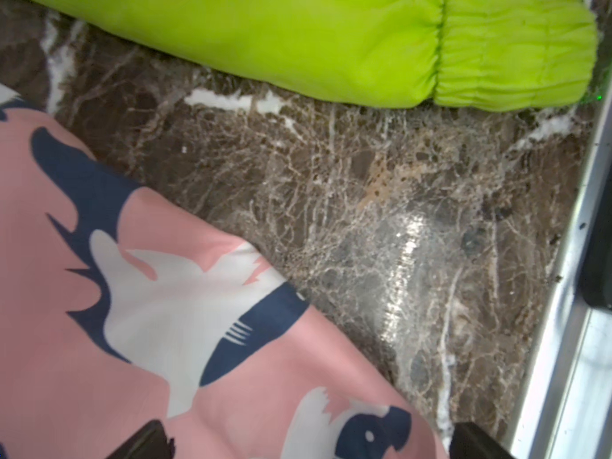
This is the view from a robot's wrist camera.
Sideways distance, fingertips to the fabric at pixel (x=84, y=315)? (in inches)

Estimate: 3.5 in to the left.

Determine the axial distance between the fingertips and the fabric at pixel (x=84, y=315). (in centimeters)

That'd be 3.4 cm.

